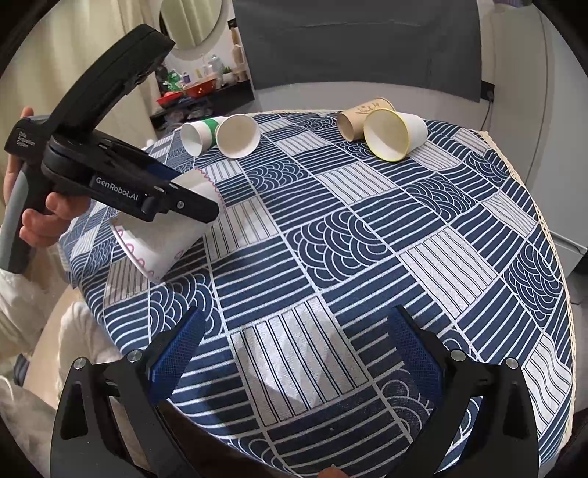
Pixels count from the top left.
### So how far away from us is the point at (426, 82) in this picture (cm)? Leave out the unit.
65.1

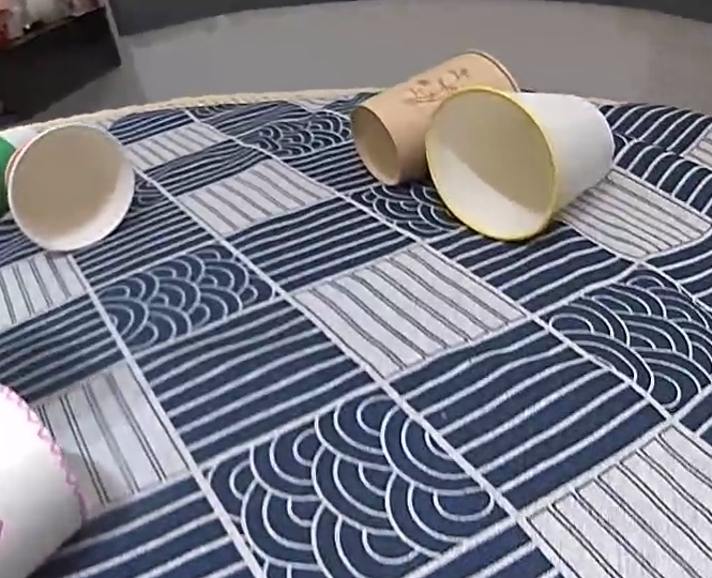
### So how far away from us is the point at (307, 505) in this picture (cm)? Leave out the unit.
19.1

